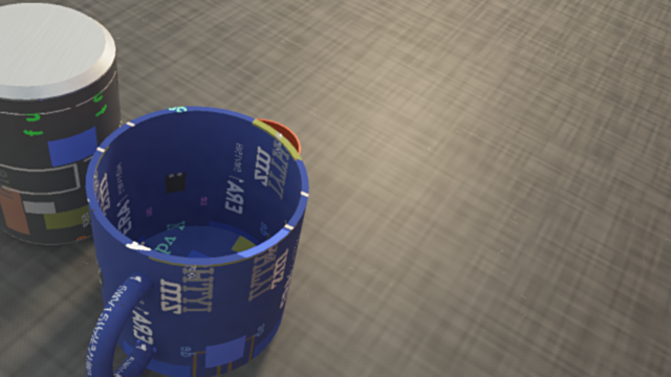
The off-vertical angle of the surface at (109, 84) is 0 degrees.
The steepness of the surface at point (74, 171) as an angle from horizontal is 90 degrees.
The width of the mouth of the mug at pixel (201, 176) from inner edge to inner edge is 8.9 centimeters.
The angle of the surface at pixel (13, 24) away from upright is 90 degrees.
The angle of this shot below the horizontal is 45 degrees.
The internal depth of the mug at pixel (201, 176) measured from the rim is 8.7 centimeters.
